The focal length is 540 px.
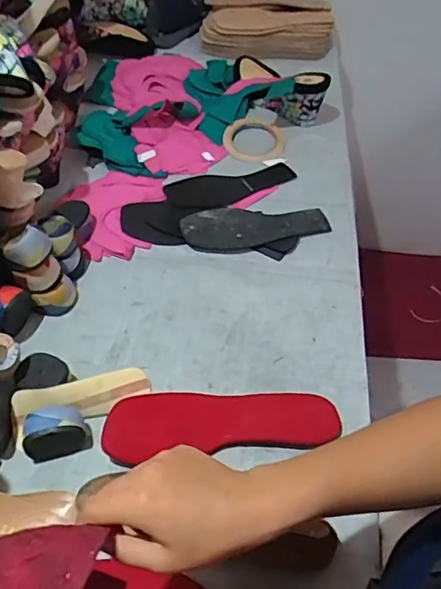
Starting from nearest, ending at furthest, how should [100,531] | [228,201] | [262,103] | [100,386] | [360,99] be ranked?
[100,531]
[100,386]
[228,201]
[262,103]
[360,99]

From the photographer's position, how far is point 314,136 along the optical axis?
911 millimetres

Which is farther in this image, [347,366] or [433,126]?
[433,126]

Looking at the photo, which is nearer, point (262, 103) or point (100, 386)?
point (100, 386)

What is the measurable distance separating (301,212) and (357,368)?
0.863 feet

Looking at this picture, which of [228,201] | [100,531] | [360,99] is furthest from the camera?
[360,99]

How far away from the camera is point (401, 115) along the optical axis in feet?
5.095

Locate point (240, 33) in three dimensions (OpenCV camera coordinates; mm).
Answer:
(41, -525, 1072)

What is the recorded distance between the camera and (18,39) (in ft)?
2.320

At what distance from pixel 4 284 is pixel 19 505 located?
0.831 ft

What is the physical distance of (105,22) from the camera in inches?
41.92

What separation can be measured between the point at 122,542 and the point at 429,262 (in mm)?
1643

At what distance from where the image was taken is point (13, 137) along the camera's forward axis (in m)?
0.657

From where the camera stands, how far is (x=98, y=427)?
1.986 feet

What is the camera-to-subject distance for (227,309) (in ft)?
2.276

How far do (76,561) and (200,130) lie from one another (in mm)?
755

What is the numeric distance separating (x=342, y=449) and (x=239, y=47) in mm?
935

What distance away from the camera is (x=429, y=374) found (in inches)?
61.78

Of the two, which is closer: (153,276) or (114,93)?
(153,276)

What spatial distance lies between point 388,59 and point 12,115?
1012mm

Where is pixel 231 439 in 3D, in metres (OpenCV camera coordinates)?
(0.012, 0.153, 0.575)

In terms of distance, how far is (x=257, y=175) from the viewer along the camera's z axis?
2.864 feet

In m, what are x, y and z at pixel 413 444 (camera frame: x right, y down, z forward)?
(0.134, 0.104, 0.381)
